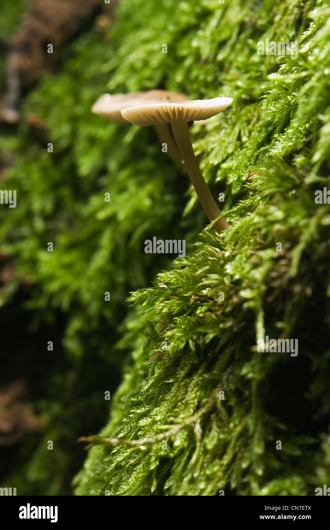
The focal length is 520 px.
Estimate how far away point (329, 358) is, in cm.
9.3
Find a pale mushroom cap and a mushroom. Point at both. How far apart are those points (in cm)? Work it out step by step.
Pale mushroom cap: at (175, 111), depth ≈ 11.8 cm
Mushroom: at (184, 140), depth ≈ 12.4 cm
Offset across the image ≈ 0.5 cm
Depth offset = 12.4 - 11.8 = 0.6 cm
Distance = √(offset across the image² + depth offset²) = √(0.5² + 0.6²) = 0.8 cm
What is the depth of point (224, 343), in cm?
10.3
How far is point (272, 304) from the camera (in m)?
0.098
